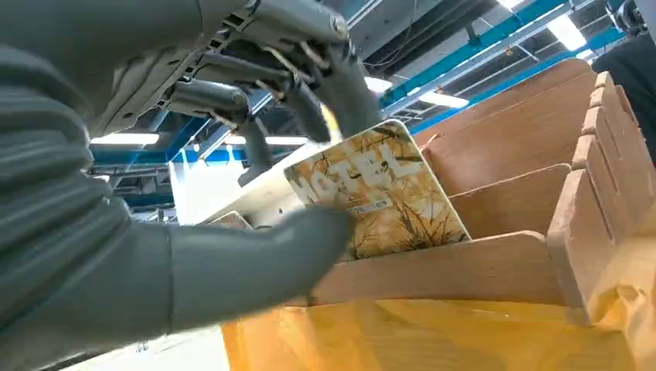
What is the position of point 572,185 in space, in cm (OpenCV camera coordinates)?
(6.1, -0.2, 8.6)

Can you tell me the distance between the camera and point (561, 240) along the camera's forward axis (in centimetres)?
7.3

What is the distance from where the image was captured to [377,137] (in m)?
0.092

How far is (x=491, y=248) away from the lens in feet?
0.281

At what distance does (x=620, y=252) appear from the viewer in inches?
3.59

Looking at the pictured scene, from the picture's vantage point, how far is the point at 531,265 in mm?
80

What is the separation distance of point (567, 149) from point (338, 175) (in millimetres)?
145

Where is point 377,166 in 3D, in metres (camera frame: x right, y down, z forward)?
(0.012, -0.007, 0.097)

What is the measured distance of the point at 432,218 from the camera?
96mm

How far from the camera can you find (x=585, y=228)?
81 millimetres

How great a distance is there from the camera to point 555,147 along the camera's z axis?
0.602ft

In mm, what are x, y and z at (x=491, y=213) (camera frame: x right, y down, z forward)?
(54, 8, 115)

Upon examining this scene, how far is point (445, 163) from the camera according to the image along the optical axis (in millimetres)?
226

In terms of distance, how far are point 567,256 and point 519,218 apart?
0.041 meters
